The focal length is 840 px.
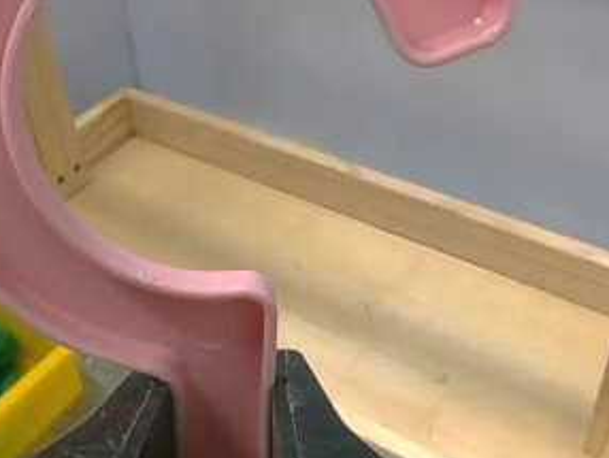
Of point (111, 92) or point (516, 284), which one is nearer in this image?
point (516, 284)

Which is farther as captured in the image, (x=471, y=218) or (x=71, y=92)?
(x=71, y=92)

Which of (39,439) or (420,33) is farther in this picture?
(39,439)

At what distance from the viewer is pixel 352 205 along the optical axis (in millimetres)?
737

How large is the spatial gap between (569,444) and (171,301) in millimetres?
499

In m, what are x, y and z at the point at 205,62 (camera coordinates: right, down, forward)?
(-0.105, -0.173, 0.879)

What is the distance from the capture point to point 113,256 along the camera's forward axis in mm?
113

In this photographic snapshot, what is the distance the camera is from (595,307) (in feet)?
2.11

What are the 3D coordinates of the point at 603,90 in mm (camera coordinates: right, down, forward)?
(220, -102, 634)

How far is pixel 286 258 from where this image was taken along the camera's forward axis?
71.0 cm

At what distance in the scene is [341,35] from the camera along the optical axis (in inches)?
29.65

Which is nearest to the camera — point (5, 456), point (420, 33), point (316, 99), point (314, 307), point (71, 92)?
point (420, 33)

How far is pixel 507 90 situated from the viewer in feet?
2.24

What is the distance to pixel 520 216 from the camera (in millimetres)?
742

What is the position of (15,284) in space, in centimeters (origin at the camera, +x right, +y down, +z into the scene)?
(-3.9, 0.7, 11.1)

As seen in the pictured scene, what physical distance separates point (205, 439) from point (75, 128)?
71.1 cm

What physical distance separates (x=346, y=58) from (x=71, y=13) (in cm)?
29.2

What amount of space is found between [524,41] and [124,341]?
59.0cm

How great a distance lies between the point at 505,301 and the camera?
0.66 m

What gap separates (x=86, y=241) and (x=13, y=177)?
13 mm

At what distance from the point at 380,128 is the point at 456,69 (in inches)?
4.25

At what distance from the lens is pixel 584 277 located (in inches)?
25.05

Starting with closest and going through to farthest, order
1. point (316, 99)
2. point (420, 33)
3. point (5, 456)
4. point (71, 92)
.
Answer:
point (420, 33), point (5, 456), point (316, 99), point (71, 92)
